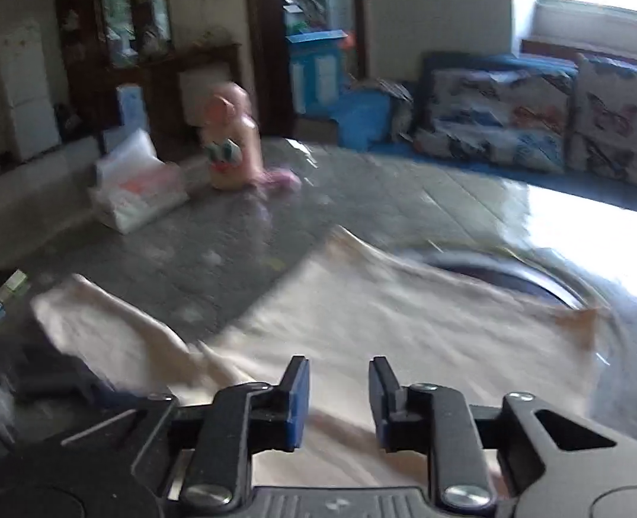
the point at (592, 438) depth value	6.5 centimeters
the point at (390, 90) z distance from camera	179.4 centimeters
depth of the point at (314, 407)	29.8 centimeters
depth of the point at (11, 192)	319.4 centimeters
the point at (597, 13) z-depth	181.8 centimeters
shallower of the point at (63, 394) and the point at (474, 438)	the point at (474, 438)
